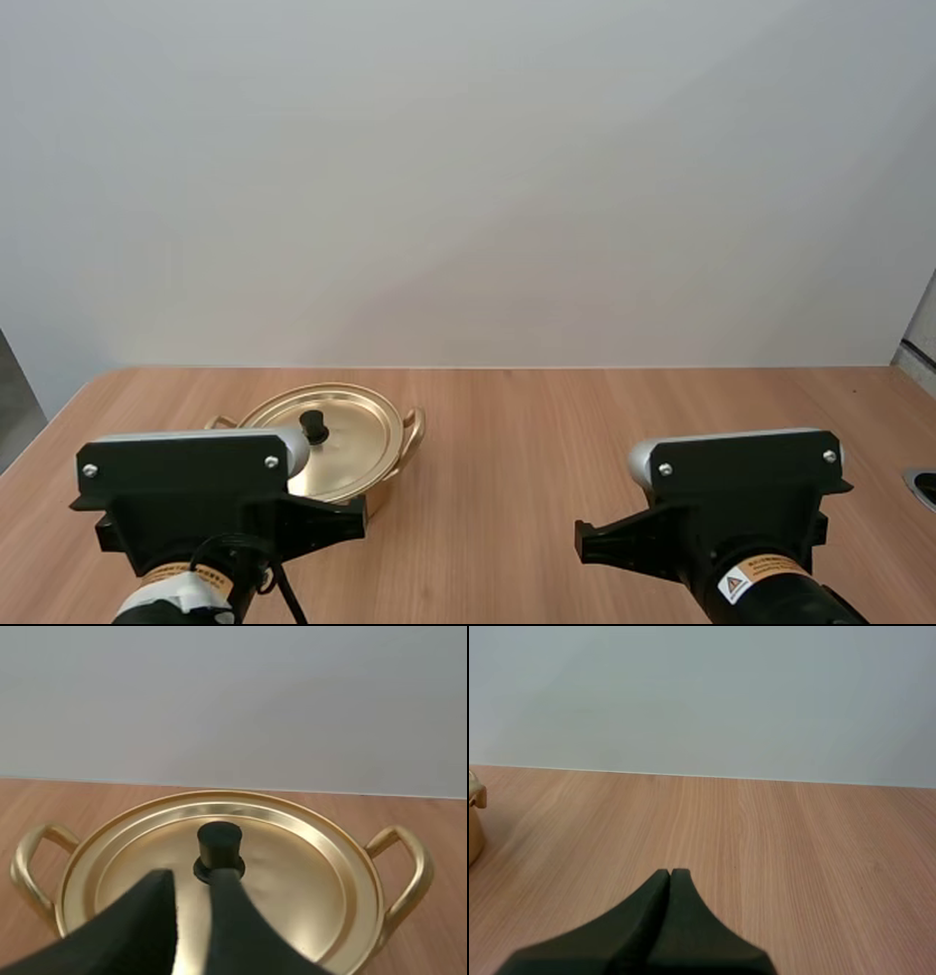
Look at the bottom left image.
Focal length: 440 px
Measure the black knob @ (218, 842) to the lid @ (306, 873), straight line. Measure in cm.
6.0 centimeters.
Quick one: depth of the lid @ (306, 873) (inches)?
9.6 inches.
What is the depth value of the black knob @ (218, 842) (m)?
0.213 meters.
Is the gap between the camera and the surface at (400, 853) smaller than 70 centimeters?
Yes.
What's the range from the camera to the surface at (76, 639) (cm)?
38.0 centimeters.
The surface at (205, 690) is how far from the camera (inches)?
15.8 inches.
